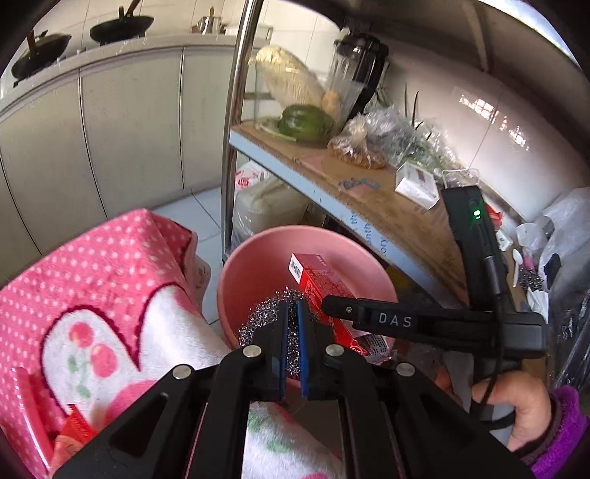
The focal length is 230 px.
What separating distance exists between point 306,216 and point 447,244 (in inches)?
16.14

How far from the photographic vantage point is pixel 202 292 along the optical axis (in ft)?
1.158

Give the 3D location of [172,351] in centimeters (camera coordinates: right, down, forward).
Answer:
(-9.5, 7.9, 14.7)

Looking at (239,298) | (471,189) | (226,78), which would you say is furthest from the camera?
(226,78)

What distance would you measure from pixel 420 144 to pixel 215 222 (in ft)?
2.732

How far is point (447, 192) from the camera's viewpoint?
0.121 meters

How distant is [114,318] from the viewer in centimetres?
15.2

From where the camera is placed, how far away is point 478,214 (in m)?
0.102

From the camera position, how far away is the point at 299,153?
1.224 feet

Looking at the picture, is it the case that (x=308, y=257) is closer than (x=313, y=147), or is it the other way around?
(x=308, y=257)

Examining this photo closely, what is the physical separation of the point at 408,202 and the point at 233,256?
272 mm

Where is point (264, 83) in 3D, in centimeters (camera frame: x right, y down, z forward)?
(-6.0, -34.8, 37.6)

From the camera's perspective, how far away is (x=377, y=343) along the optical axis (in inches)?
7.01

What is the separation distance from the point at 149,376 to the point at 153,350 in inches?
0.88

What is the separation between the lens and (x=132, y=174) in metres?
0.719

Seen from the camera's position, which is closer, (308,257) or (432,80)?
(308,257)

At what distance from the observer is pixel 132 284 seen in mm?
176

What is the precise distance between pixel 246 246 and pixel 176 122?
30.68 inches

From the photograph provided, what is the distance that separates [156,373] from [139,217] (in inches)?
7.01

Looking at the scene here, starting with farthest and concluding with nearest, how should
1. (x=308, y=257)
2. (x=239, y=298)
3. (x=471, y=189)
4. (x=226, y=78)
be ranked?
(x=226, y=78)
(x=239, y=298)
(x=308, y=257)
(x=471, y=189)

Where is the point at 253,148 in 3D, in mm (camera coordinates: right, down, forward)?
(-80, -201, 412)

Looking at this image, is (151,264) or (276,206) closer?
(151,264)

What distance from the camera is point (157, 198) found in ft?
2.912
